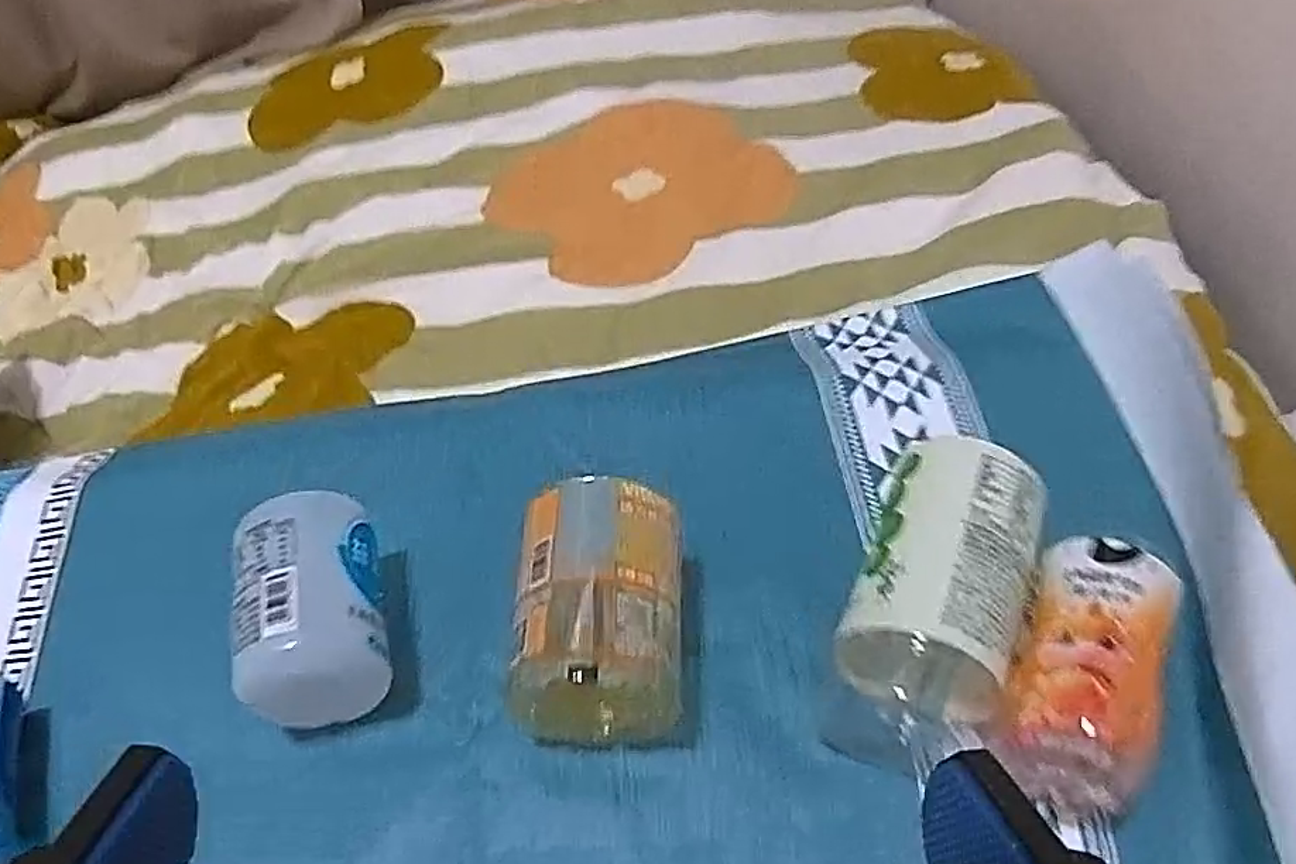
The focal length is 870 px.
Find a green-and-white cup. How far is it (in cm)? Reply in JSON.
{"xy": [939, 603], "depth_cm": 25.4}
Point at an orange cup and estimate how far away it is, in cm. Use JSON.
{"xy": [595, 630], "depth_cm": 27.8}
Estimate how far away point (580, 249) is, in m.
0.757
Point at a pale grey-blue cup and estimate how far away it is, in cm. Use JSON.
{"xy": [308, 610], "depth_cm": 30.1}
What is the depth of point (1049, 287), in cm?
39.9
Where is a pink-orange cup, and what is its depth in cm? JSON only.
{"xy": [1092, 652], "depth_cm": 23.8}
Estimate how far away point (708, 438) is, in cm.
38.5
